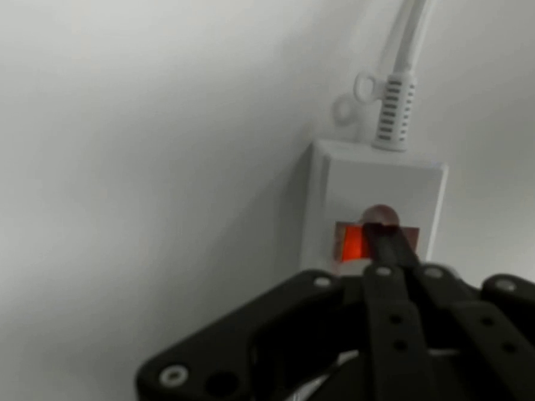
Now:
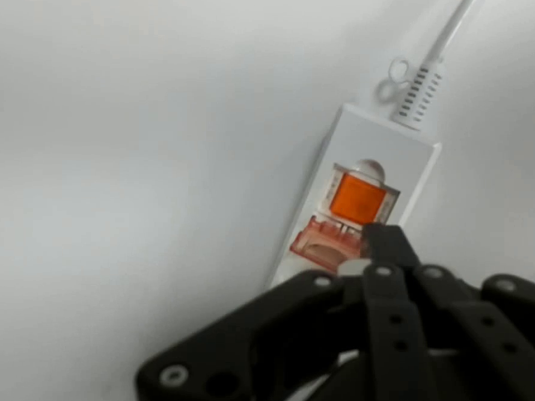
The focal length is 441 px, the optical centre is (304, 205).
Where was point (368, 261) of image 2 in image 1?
on the gripper
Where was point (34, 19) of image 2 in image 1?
out of view
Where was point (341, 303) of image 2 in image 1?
on the gripper
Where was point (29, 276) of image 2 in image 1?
out of view
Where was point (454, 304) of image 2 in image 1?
on the gripper
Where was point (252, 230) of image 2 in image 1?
hidden
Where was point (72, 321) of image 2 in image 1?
out of view
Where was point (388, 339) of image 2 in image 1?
on the gripper
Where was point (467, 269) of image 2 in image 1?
hidden
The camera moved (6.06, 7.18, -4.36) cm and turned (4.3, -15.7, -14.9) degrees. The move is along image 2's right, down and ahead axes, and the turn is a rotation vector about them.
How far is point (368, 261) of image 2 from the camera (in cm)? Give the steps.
Same point in image 1: it moves with the camera, so can't triangulate
Depth ~ 14.5 cm
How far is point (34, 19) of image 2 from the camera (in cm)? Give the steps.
Same point in image 1: out of view, so can't triangulate
Depth ~ 26.8 cm
